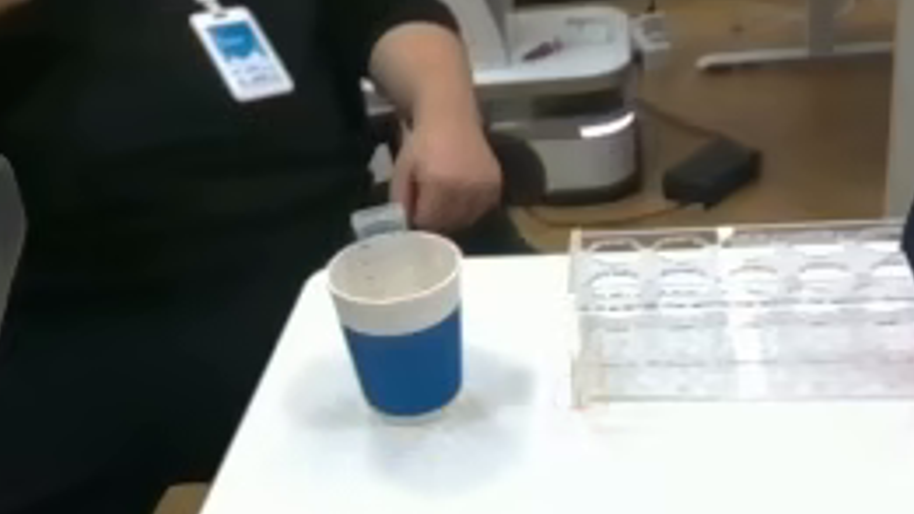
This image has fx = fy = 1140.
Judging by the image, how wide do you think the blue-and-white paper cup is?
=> Just about 2.5 inches.
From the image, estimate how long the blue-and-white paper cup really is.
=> I'd say 4.1 inches.
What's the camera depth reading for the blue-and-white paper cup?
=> Approximately 25.8 inches.
